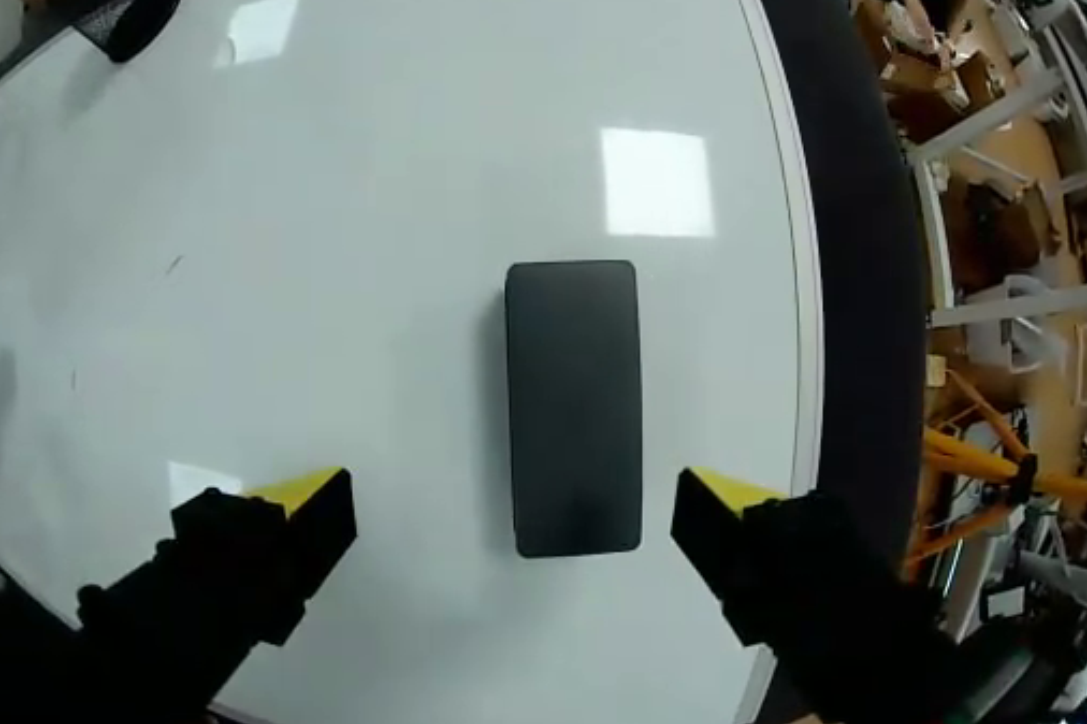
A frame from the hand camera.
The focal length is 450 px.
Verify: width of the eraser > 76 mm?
No.
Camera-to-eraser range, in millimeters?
Around 153 mm.
